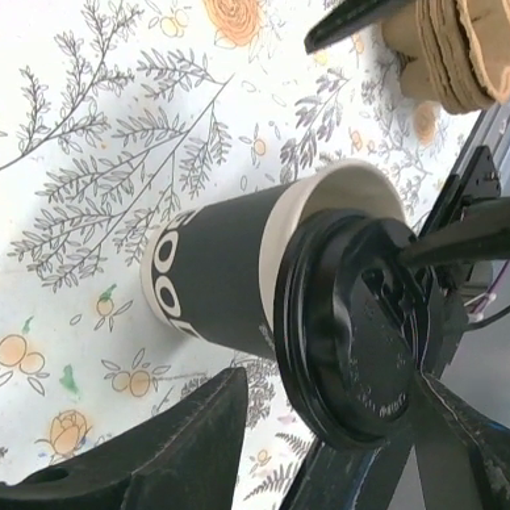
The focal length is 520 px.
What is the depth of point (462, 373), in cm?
55.8
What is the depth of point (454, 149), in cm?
50.3
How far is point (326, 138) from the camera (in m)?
0.351
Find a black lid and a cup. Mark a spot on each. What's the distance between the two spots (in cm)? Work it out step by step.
Black lid: at (350, 318), depth: about 16.6 cm
Cup: at (209, 263), depth: about 20.6 cm
Gap across the image: about 5.9 cm
Depth gap = 20.6 - 16.6 = 4.0 cm
Straight-line distance = sqrt(gap across the image^2 + depth gap^2) = sqrt(5.9^2 + 4.0^2) = 7.1 cm
